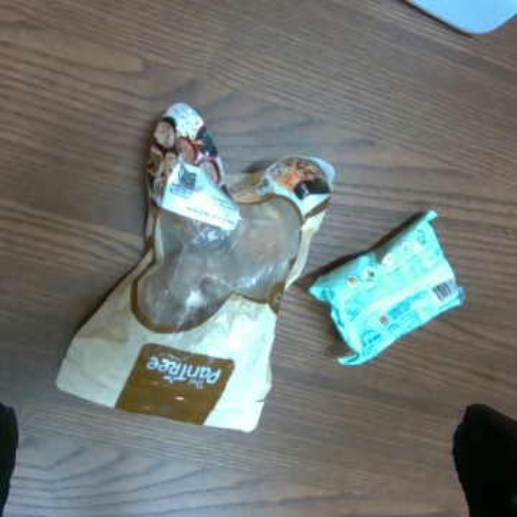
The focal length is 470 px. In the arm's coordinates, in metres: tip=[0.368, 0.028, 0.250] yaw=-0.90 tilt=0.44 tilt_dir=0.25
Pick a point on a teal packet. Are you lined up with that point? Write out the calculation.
Teal packet: pixel (388, 287)
Where the gripper would land: (167, 292)
Gap right in the image ≈ 0.166 m
Gap up in the image ≈ 0.000 m
Image right, in the arm's axes = (cos(yaw), sin(yaw)) = (cos(-0.90), sin(-0.90)) = (0.622, -0.783)
Image up, in the arm's axes = (-sin(yaw), cos(yaw)) = (0.783, 0.622)
Move = gap right × image right + gap up × image up = 0.166 × (0.622, -0.783) + 0.000 × (0.783, 0.622) = (0.103, -0.130) m
Goal = tip + move = (0.368, 0.028) + (0.103, -0.130) = (0.471, -0.102) m
Length of the move = √(0.103² + (-0.130)²) = 0.166 m
Lined up (within 0.02 m)? 0.166 ≥ 0.02, so no
